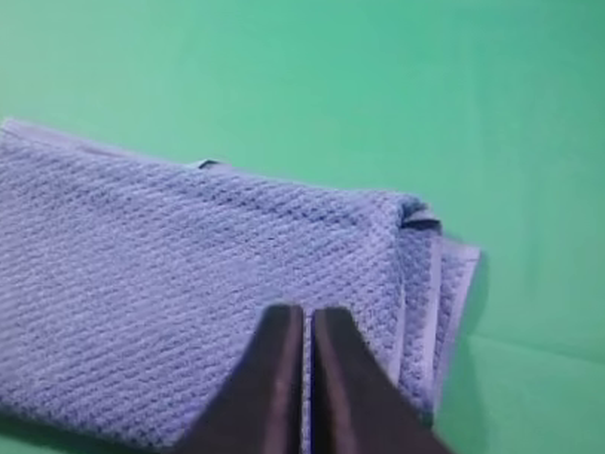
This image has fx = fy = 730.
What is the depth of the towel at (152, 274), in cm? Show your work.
Actual size: about 19.5 cm
Opposite edges: (121, 441), (173, 163)
Size in pixels = sqrt((173 - 121)^2 + (441 - 163)^2) = 283 px
Distance = focal length * actual size / size in pixels = 730 * 19.5 / 283 = 50.3 cm
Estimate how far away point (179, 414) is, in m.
0.45
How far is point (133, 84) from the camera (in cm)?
63.6
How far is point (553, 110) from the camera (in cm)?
57.0
